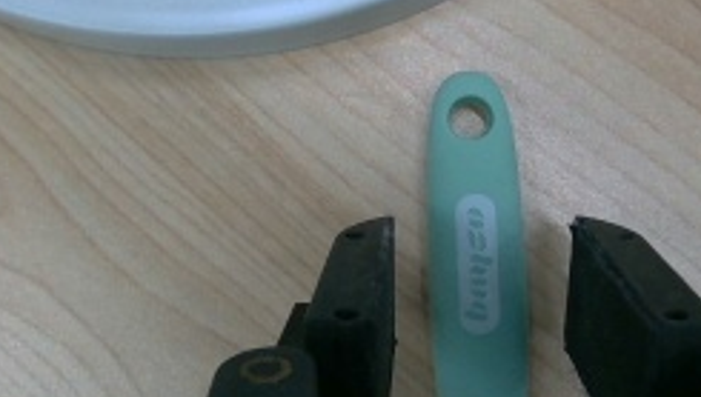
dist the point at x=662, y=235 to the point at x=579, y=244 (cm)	3.6
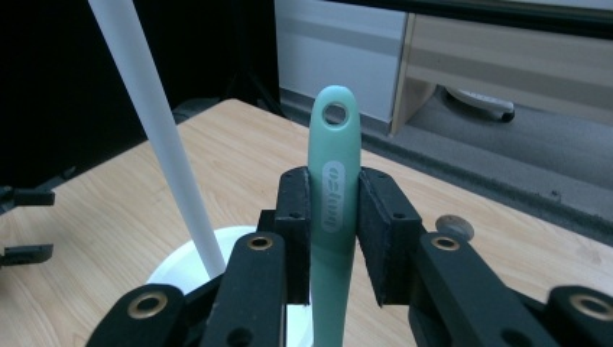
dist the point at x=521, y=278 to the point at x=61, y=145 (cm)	161.7
